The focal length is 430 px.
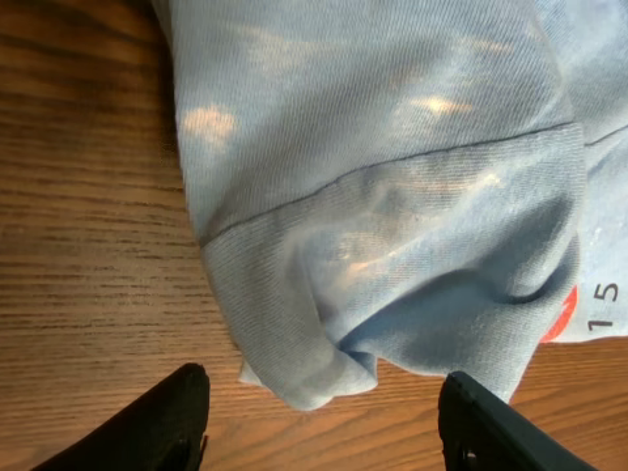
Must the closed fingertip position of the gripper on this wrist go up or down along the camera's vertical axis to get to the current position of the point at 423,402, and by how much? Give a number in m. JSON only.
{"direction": "down", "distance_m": 0.048}

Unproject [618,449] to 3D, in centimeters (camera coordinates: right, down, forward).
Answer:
(21.8, 15.3, 29.4)

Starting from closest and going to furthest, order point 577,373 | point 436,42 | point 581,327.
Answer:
1. point 436,42
2. point 581,327
3. point 577,373

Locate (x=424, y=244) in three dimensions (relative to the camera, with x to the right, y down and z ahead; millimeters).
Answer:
(32, 2, 122)

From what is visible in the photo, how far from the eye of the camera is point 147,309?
0.464 ft

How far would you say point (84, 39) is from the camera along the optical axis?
10.0cm

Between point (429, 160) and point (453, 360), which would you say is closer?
point (429, 160)

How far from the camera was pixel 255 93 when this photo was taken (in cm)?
10.1

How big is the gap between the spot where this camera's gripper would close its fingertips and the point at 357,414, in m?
0.116

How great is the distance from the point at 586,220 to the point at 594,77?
0.195ft

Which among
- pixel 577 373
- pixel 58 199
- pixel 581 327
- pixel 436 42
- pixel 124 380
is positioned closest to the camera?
pixel 436 42

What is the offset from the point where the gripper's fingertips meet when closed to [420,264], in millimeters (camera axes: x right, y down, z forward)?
(30, -25, 33)

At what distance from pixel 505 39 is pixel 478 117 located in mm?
18

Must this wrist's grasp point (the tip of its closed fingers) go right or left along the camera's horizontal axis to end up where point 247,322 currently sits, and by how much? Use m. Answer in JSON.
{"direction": "left", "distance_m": 0.020}

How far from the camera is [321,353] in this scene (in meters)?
0.122

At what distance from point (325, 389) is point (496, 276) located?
2.40 inches

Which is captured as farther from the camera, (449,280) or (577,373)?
(577,373)

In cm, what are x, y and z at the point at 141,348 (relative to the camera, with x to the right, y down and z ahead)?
(-6.0, 3.9, 14.9)

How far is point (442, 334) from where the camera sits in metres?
0.130

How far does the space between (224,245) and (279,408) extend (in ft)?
0.339

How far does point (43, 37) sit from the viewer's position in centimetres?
9.8

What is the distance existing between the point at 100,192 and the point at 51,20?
0.140 ft

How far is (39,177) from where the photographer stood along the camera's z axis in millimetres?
113

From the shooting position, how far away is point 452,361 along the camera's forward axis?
12.7 centimetres

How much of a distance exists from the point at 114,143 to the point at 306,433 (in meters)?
0.150

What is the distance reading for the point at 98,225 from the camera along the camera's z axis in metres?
0.123

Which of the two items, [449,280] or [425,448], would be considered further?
[425,448]
